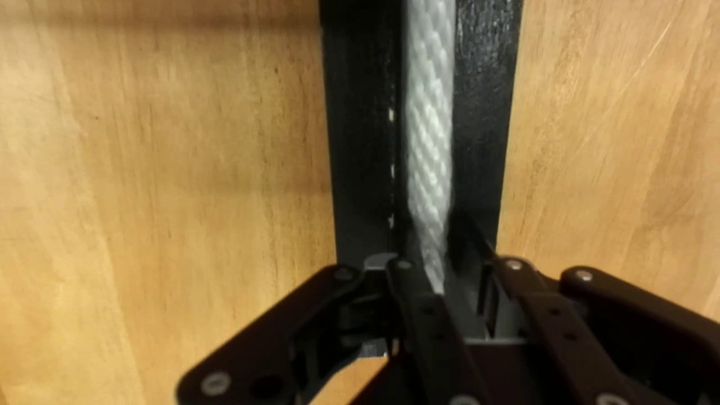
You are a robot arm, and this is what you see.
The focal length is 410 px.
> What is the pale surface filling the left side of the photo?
A wooden surface
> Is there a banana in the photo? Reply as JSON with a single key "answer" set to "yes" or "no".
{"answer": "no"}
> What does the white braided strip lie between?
The white braided strip lies between two black strips.
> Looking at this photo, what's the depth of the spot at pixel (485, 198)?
The spot at pixel (485, 198) sits about 0.170 meters away.
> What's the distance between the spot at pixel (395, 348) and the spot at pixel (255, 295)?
It's about 0.156 meters.
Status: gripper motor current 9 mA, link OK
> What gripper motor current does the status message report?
The reported gripper motor current is 9 mA.
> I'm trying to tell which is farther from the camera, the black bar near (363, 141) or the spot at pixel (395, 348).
I'd go with the black bar near (363, 141).
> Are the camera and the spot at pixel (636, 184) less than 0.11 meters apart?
Nope
